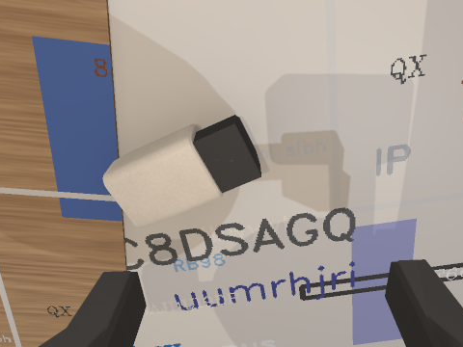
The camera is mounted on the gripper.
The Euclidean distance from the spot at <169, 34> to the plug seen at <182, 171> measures 0.040 meters.
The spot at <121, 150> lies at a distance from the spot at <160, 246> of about 0.042 meters.
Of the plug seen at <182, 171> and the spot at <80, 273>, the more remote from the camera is the spot at <80, 273>.
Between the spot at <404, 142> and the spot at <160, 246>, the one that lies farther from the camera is the spot at <160, 246>.
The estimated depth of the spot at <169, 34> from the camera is 0.105 meters.
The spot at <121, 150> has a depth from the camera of 0.123 meters.
